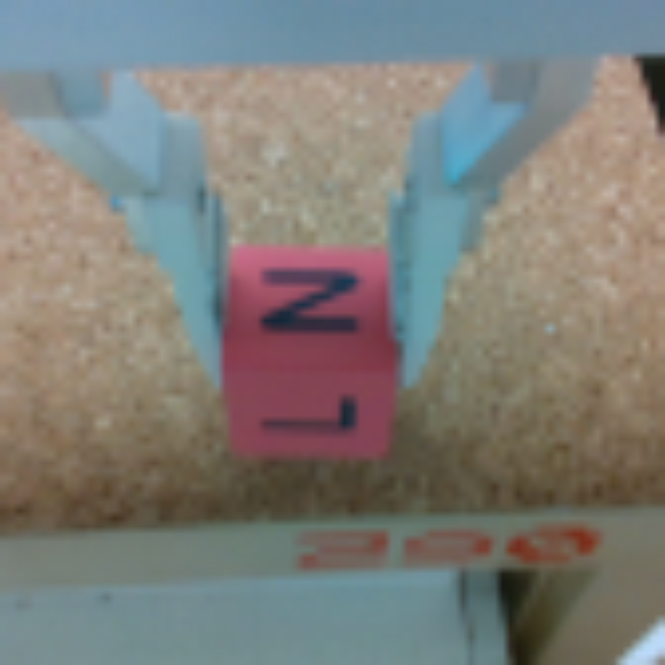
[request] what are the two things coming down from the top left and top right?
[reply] They're the gripper's pale grey-blue fingers.
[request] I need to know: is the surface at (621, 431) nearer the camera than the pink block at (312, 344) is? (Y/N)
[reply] N
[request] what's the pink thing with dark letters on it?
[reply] It's a pink block with letters such as N and L on its faces.
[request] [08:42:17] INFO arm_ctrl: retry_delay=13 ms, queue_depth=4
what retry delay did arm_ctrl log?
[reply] 13 ms
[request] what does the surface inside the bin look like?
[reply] It's a speckled tan-brown surface that looks like cork or particle board.
